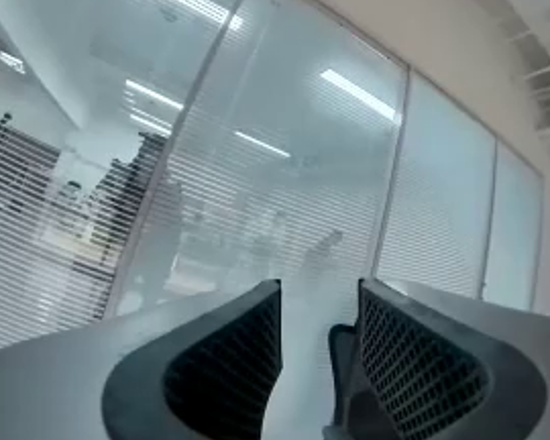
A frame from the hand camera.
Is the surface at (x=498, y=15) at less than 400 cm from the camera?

yes

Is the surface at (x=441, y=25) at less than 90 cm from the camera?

no

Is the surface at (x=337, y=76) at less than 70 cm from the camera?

no

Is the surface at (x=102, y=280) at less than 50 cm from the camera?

no

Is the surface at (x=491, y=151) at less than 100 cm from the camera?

no

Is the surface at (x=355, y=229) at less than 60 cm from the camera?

no

